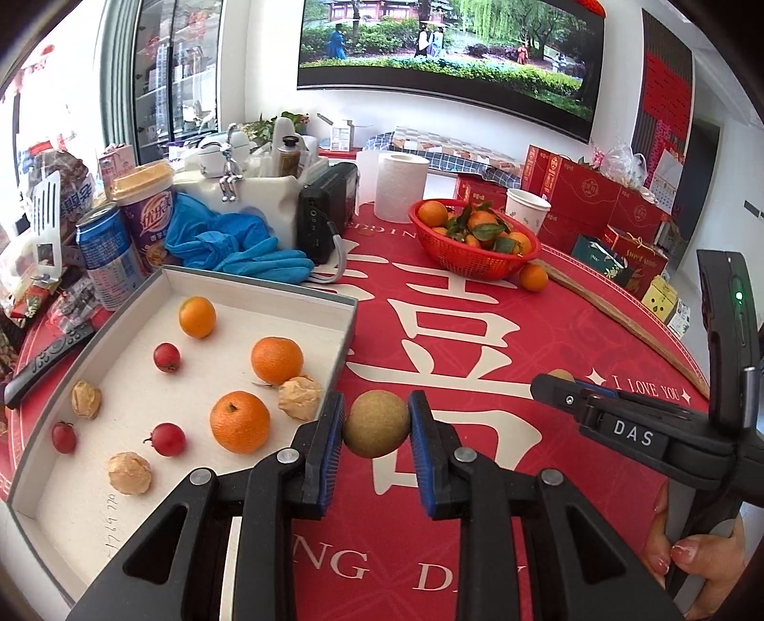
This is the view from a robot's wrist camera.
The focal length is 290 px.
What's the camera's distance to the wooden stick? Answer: Its depth is about 29.3 cm.
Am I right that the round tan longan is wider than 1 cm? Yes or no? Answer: Yes.
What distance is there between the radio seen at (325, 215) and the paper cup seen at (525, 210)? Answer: It's about 28.5 cm.
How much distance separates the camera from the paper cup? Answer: Approximately 35.9 cm.
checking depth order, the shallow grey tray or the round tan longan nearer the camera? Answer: The round tan longan is closer to the camera.
